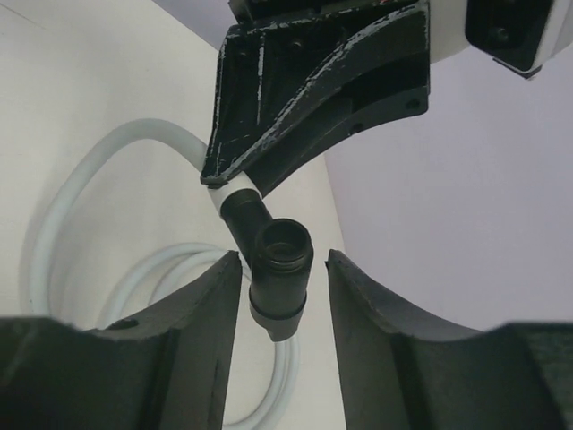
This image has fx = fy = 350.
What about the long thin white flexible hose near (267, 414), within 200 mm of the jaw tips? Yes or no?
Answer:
no
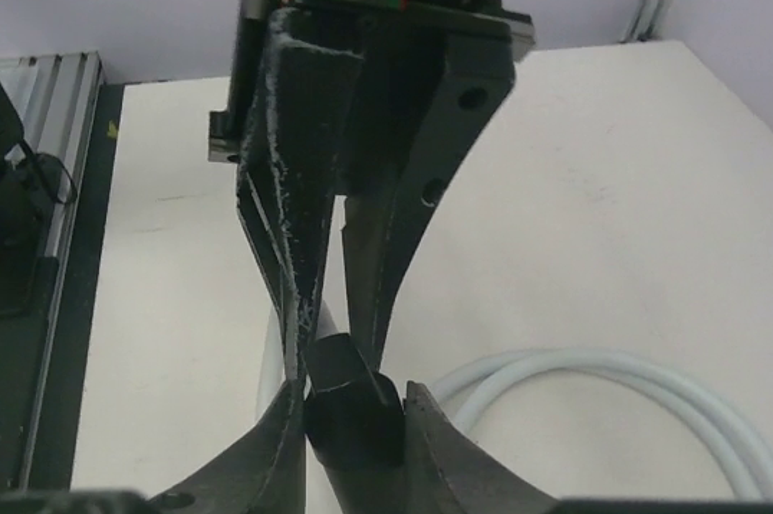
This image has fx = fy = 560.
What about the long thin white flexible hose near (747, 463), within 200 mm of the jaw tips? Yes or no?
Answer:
no
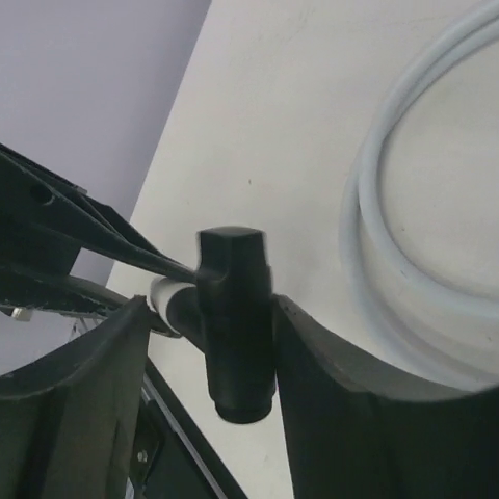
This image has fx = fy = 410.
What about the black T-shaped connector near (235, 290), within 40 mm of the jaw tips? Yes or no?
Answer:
yes
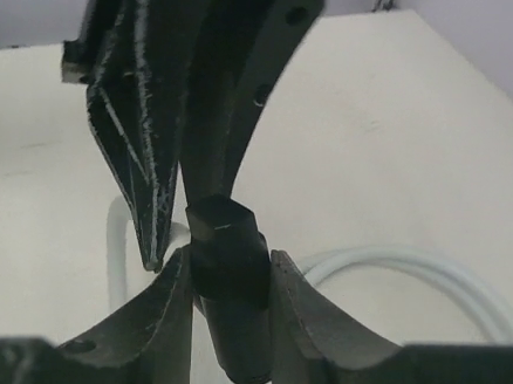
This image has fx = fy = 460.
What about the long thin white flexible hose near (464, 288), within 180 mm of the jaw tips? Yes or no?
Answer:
no
